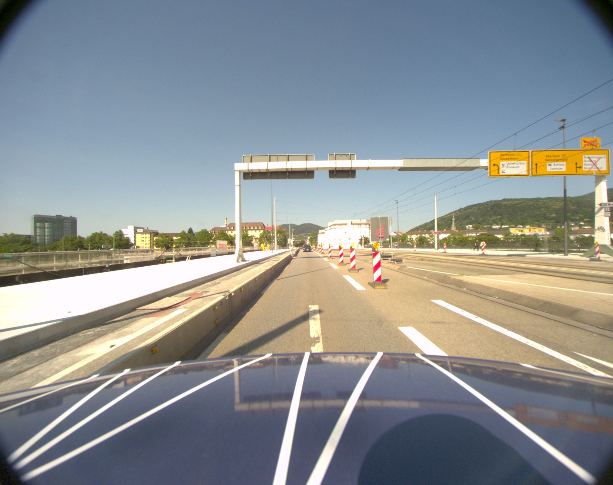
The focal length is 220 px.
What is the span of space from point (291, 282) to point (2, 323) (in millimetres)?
7254

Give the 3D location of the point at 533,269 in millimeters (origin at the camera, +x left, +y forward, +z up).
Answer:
(-10140, 9655, -1110)

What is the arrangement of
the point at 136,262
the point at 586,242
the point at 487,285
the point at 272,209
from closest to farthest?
the point at 487,285 < the point at 136,262 < the point at 586,242 < the point at 272,209

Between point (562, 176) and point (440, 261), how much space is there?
12.5 meters

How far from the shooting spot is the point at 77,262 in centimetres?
1000

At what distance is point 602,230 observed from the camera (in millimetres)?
16695

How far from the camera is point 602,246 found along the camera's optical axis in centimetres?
1672

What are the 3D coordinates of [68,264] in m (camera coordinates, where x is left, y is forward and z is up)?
(10.71, 9.64, -0.88)

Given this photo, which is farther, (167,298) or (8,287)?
(8,287)

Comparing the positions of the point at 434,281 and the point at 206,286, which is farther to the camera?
the point at 206,286

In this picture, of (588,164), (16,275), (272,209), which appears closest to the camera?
(16,275)

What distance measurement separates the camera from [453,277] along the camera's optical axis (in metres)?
8.10

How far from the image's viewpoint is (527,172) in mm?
16536

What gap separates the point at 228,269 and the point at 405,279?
31.8 ft

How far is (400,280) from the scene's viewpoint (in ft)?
28.8

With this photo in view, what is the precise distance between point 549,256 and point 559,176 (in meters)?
8.07

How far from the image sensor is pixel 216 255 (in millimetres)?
24981

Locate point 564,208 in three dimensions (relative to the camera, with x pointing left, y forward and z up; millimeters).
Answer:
(-23087, 19343, 3298)

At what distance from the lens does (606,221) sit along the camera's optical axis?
657 inches

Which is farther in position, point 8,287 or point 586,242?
point 586,242

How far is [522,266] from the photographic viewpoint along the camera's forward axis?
35.6ft

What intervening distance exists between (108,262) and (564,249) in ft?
114

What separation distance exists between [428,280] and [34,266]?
50.4ft
